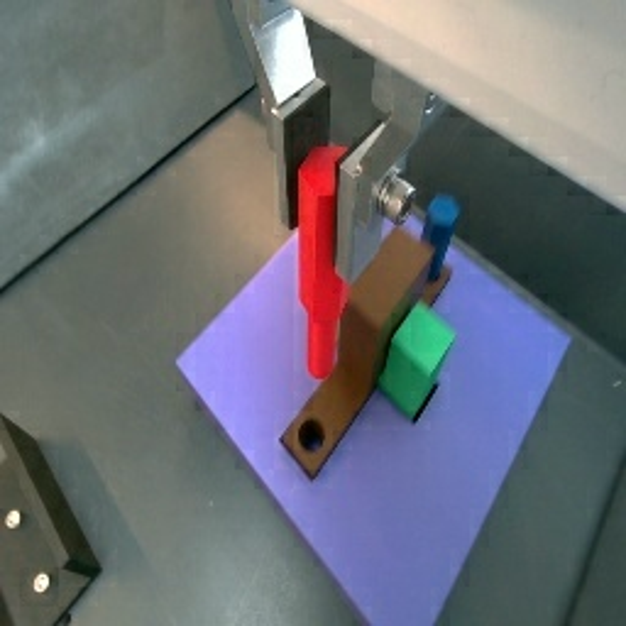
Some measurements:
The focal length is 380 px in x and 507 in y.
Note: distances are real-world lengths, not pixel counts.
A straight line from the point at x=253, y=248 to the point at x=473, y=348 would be 24 cm long.
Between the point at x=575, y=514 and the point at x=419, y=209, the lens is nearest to the point at x=575, y=514.
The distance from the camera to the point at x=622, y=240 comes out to 32 cm.
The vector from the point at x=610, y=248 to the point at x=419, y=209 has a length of 19 cm.
